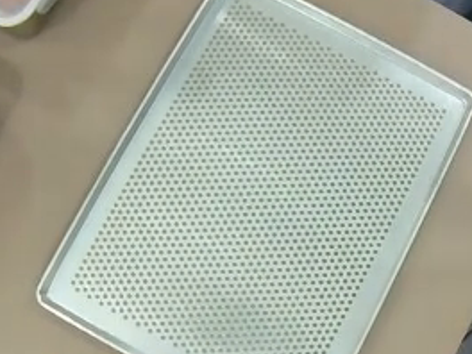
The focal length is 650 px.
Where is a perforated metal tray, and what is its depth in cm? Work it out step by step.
Position in the image: (261, 193)
Edge pixels: (127, 130), (396, 275)
Span in pixels = sqrt((396 - 127)^2 + (275 - 130)^2) = 306 px
Physical span: about 31.0 cm
Depth = focal length * physical span / span in pixels = 650 * 31.0 / 306 = 65.8 cm
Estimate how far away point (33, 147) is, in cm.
63.9
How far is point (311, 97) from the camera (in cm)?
66.4
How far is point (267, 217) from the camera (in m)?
0.643
